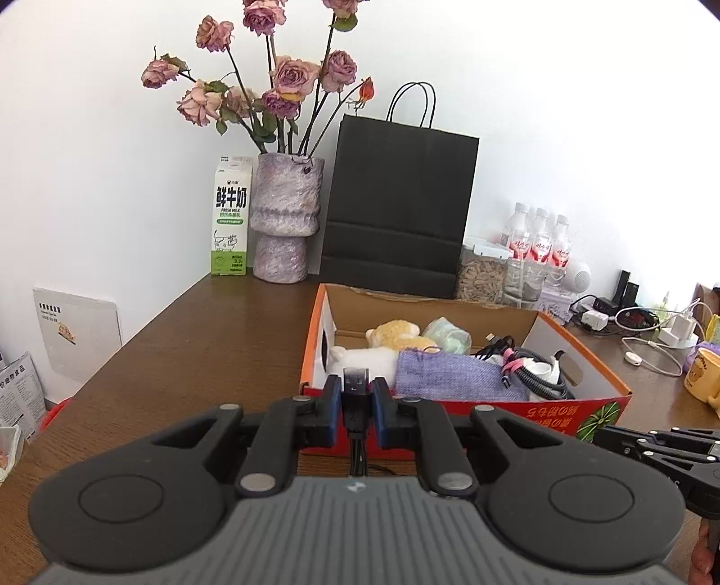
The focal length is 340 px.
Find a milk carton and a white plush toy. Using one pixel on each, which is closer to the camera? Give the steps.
Milk carton: pixel (233, 175), depth: about 57.6 cm
White plush toy: pixel (381, 360), depth: about 32.3 cm
Comparison: 32.3 < 57.6
Closer to the camera: white plush toy
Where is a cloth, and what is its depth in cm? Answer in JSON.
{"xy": [433, 376], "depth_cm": 30.8}
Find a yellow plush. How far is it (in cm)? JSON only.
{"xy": [398, 336], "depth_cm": 36.2}
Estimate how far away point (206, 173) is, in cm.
66.1
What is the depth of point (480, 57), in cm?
57.3
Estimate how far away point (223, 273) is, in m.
0.64
